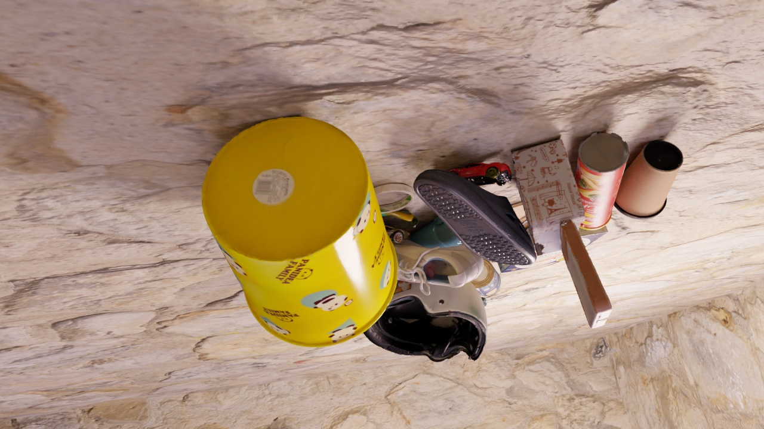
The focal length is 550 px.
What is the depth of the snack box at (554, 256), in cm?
121.2
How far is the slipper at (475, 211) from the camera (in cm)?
82.7
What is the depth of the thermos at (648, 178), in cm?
91.2
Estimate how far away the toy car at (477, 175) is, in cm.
83.0
